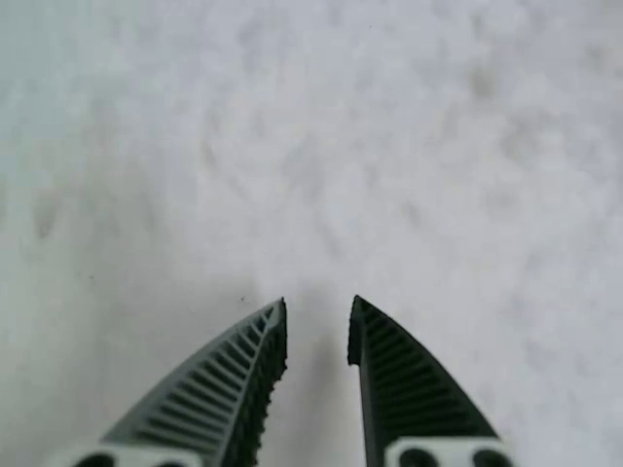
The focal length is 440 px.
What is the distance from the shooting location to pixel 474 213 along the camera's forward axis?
0.123 meters

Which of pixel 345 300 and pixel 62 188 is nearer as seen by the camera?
pixel 345 300

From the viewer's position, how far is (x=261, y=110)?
0.449ft

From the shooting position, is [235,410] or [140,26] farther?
[140,26]

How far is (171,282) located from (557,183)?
11.4 cm

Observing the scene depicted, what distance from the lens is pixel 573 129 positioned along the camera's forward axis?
12.1 cm

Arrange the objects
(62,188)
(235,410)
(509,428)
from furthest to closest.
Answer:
(62,188), (509,428), (235,410)

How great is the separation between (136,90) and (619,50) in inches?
5.65

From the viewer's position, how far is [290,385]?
127 millimetres

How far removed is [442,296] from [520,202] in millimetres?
33

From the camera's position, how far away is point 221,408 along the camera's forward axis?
0.088 metres

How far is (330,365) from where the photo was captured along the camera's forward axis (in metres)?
0.126

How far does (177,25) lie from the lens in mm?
147

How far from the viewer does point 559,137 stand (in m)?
0.121

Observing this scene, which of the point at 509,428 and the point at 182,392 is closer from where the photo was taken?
the point at 182,392

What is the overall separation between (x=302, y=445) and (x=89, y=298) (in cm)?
7.9

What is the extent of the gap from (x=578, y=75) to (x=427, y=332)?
82 mm

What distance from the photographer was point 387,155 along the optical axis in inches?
5.06

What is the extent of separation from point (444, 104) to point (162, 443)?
11.0 centimetres

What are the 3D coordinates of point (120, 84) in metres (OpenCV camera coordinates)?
(-0.060, -0.048, 0.147)

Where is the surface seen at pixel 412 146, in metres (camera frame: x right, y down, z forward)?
(0.032, -0.024, 0.128)

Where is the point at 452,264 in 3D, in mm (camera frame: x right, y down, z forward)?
(41, 10, 123)

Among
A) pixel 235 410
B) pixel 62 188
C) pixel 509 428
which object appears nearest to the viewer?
pixel 235 410
